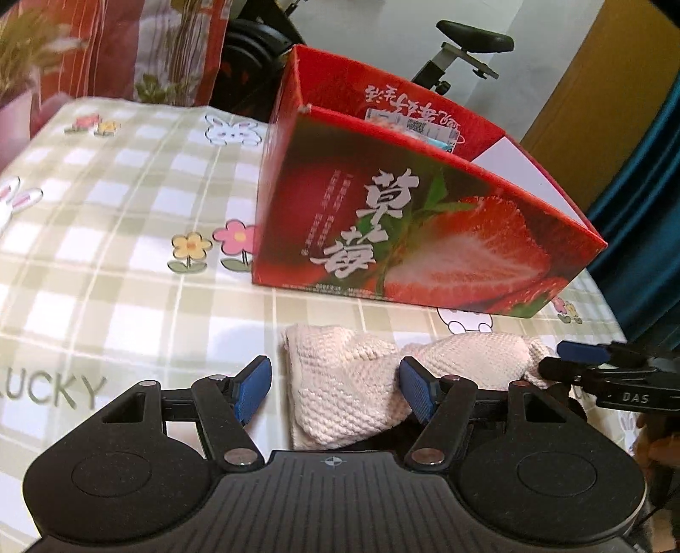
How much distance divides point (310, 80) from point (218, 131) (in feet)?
0.424

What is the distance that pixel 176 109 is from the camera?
0.353 metres

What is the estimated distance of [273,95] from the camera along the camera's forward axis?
886mm

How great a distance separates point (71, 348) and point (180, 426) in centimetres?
8.5

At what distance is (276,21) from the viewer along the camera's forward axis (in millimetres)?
703

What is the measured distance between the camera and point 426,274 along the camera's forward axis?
0.742 feet

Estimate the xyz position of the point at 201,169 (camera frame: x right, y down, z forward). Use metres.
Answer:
(-0.131, -0.117, 0.279)

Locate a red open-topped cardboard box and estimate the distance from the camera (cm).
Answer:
[408, 238], 19.6 cm

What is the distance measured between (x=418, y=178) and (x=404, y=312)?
12.1 cm

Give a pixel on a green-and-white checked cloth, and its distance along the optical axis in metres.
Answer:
(128, 264), 0.189 metres

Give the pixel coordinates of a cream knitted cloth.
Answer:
(349, 383)

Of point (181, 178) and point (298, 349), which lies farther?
point (181, 178)

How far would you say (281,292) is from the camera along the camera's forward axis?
0.731 ft

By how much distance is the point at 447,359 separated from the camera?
0.178 m

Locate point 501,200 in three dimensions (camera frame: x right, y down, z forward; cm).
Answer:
(10.5, -5.5, 17.5)

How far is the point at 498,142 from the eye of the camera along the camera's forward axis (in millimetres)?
367

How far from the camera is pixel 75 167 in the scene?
0.720 ft

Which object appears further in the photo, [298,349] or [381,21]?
[381,21]

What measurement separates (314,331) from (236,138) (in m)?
0.282

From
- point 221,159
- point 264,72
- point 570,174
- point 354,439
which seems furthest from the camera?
point 264,72
